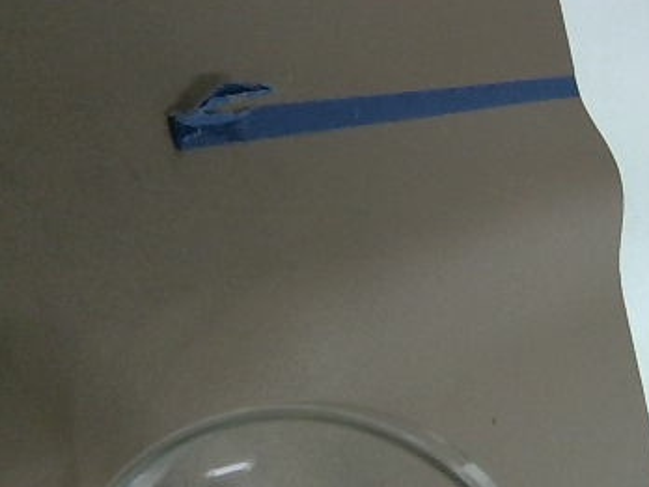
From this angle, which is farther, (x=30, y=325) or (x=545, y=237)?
(x=545, y=237)

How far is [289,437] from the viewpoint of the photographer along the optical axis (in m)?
0.252

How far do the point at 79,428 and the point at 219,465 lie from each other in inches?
1.61

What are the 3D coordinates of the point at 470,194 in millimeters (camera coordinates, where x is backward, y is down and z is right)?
(-327, -19, 55)

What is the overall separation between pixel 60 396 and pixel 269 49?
0.121m

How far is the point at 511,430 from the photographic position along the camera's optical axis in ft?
1.061

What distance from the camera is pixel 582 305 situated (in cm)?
36.8

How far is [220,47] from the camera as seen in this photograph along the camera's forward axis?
25.8 cm

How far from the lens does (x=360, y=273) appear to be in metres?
0.282

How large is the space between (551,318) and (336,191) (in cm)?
12.3

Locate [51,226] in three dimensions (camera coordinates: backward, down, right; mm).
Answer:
(-216, -4, -64)

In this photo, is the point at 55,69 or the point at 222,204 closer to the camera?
the point at 55,69

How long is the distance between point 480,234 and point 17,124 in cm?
17.3

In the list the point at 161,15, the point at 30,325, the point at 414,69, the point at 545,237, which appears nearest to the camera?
the point at 30,325

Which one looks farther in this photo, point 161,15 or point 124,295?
point 161,15

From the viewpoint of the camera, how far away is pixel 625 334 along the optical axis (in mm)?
388

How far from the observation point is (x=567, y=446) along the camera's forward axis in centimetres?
34.6

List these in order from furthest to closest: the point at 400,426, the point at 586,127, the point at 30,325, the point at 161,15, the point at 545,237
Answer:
the point at 586,127 > the point at 545,237 > the point at 400,426 > the point at 161,15 > the point at 30,325

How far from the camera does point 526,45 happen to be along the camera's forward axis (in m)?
0.366

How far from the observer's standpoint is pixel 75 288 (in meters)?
0.217

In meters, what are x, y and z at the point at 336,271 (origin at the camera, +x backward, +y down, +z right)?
(-0.275, 0.009, 0.004)

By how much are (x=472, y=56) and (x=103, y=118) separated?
0.537 ft
